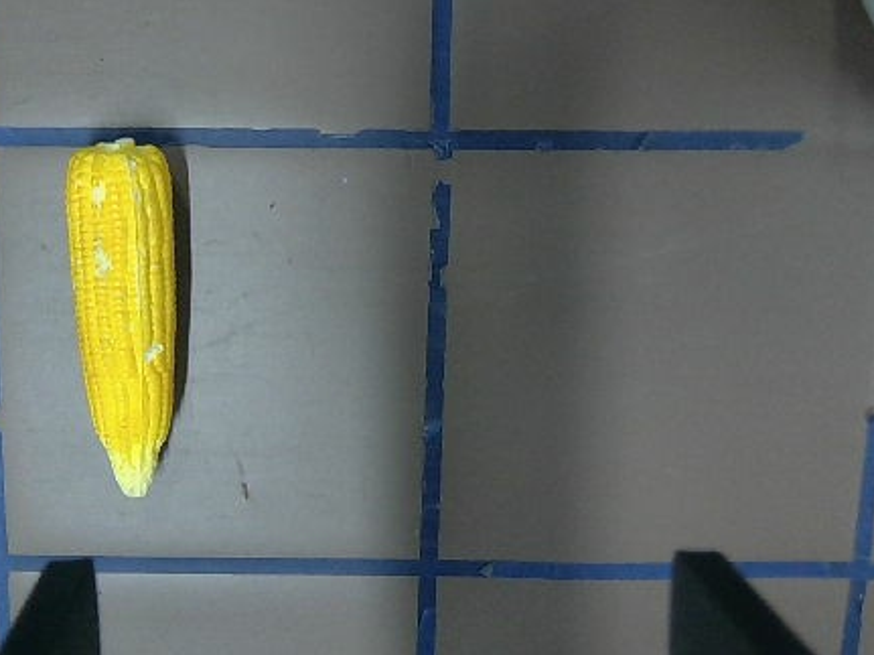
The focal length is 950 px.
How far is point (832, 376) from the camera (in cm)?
44.0
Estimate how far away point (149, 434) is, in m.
0.415
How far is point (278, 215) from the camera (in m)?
0.427
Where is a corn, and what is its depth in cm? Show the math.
Position in the image: (122, 319)
Edges: (117, 143), (132, 497)
Size in pixels = sqrt((132 - 117)^2 + (497 - 143)^2) = 354 px
Physical size ≈ 16.1 cm
Distance = focal length * physical size / size in pixels = 950 * 16.1 / 354 = 43.2 cm
